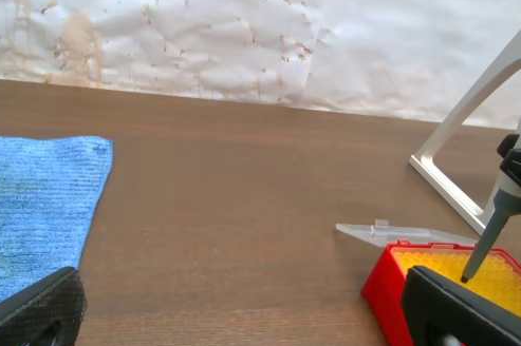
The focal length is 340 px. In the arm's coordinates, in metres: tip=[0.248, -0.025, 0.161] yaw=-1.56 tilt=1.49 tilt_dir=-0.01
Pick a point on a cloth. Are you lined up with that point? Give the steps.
Cloth: at (3, 192)
Going straight down, the gripper lands: below the image
Offset right in the image ≈ -0.213 m
Offset up in the image ≈ 0.191 m
Image right, in the arm's axes = (cos(yaw), sin(yaw)) = (cos(-1.56), sin(-1.56)) = (0.011, -1.000)
Image up, in the arm's axes = (-sin(yaw), cos(yaw)) = (1.000, 0.011)
Move = offset right · image right + offset up · image up = -0.213 · (0.011, -1.000) + 0.191 · (1.000, 0.011) = (0.189, 0.215) m
Target = tip + move = (0.248, -0.025) + (0.189, 0.215) = (0.437, 0.190) m
Distance to move = √(0.189² + 0.215²) = 0.286 m
Lined up (within 0.02 m)? 0.286 ≥ 0.02, so no
